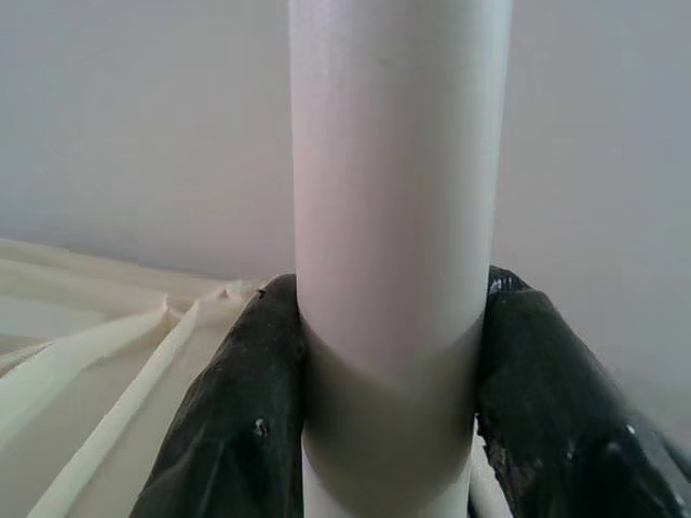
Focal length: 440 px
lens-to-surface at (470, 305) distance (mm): 70
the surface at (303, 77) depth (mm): 66
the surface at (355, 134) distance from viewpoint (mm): 62
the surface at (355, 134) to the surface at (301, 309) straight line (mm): 31
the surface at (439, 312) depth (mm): 67
